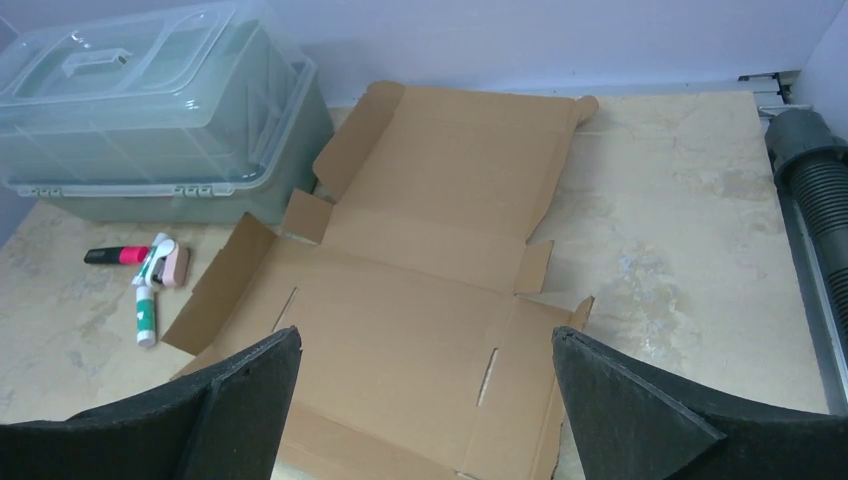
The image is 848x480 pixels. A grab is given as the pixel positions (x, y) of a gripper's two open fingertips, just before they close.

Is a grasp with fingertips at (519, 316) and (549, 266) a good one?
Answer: No

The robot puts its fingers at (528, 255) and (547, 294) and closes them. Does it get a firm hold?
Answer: No

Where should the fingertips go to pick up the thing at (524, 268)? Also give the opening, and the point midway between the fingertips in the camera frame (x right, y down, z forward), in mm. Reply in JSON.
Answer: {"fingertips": [[515, 268], [561, 280]], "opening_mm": 48, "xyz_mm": [109, 31, 446]}

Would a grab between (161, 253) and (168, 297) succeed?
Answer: No

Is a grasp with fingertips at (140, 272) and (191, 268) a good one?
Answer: Yes

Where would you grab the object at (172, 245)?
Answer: [[129, 303], [172, 306]]

